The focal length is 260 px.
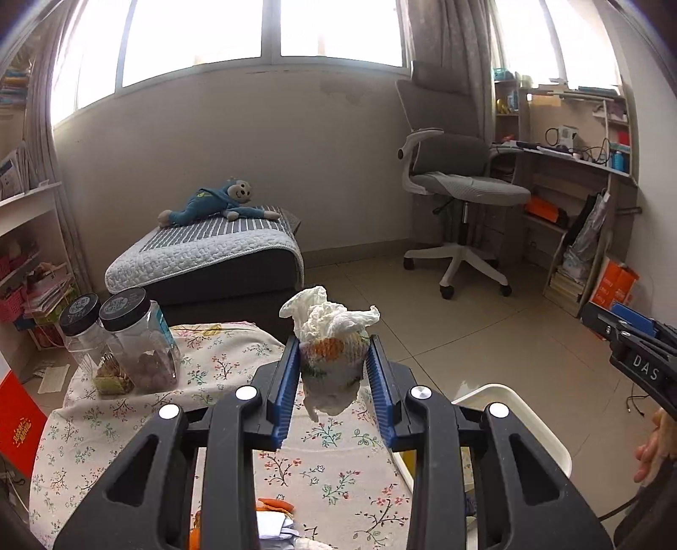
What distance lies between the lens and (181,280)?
570 millimetres

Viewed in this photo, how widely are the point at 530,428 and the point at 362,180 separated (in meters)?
1.24

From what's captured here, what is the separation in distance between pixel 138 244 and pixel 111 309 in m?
0.49

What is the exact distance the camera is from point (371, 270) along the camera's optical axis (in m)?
1.31

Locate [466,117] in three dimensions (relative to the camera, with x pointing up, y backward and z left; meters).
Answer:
(0.861, -1.057, -0.704)

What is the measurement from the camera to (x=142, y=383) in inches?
12.79

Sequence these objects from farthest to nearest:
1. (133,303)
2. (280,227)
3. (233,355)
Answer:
(280,227)
(233,355)
(133,303)

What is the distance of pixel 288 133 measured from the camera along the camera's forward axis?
3.435 feet

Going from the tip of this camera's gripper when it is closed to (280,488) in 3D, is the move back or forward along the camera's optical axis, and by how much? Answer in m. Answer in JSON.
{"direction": "forward", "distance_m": 0.094}

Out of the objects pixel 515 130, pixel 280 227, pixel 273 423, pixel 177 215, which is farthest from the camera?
pixel 515 130

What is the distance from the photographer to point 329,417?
0.32m

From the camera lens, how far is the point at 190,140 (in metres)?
0.91

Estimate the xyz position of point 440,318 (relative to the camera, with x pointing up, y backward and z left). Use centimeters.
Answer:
(-14.5, -93.1, -40.6)

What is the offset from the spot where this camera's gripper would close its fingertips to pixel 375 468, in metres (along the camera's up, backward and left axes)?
(-0.186, -0.115, -0.050)

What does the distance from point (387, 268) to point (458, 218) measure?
1.557 ft

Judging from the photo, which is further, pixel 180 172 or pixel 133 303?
pixel 180 172

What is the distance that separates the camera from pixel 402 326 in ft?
2.98

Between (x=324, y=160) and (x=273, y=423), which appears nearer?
(x=273, y=423)

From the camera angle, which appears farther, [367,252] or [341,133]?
[367,252]

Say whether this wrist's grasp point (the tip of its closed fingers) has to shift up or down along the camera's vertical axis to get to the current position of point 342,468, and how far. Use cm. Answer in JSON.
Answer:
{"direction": "down", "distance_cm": 18.7}

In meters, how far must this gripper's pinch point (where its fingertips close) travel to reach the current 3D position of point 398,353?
0.71

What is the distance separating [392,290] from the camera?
1.14 m

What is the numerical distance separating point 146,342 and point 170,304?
1.101 feet

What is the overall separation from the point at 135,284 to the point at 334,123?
1072mm

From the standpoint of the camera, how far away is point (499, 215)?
121.8 cm

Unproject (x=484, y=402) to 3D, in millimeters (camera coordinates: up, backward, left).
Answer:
(-192, -328, -237)

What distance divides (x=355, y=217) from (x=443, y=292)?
59.3 centimetres
